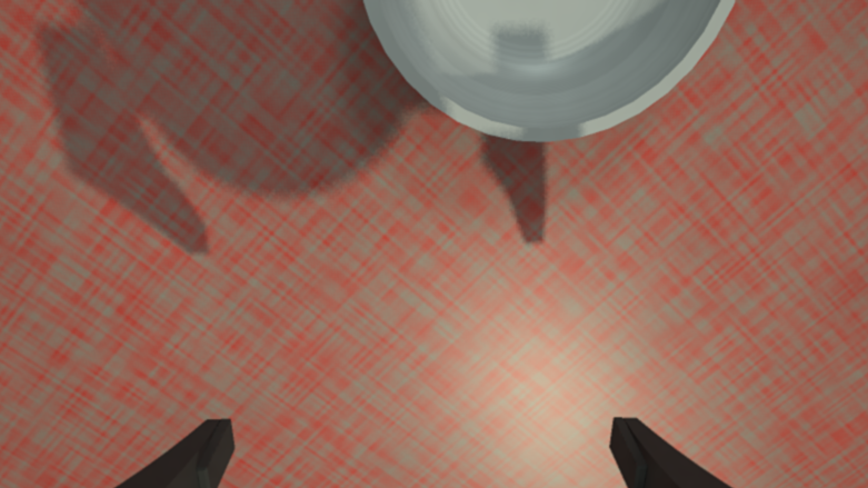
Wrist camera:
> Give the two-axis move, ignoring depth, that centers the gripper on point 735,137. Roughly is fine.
8 cm right, then 6 cm up.
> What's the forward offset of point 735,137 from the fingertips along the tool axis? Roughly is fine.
Approximately 5 cm.
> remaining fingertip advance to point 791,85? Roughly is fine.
Approximately 5 cm.
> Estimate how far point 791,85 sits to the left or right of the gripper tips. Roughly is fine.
9 cm right.
